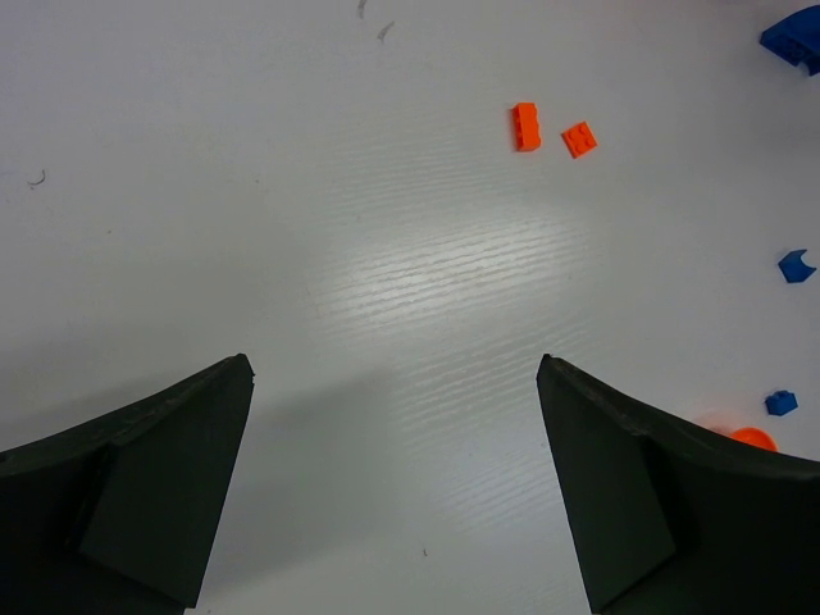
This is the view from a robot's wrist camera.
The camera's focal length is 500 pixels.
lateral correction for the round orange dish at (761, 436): right
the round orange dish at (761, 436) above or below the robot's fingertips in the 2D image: below
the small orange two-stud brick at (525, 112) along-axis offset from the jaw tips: 0.168 meters
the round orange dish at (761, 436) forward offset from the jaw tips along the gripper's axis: 0.045 meters
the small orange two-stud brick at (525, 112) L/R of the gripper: right
